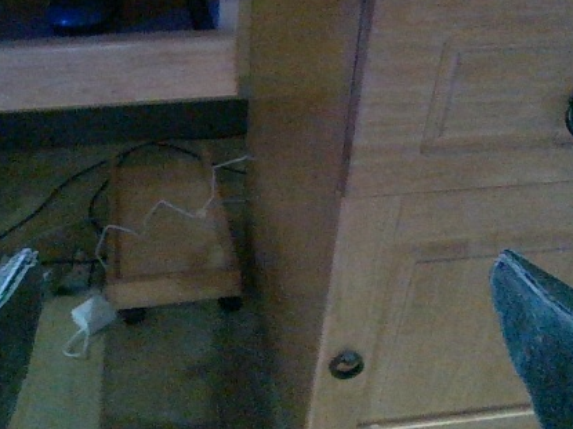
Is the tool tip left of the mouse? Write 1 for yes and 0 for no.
0
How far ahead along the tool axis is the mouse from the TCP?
The axial distance from the jaws to the mouse is 310 mm.
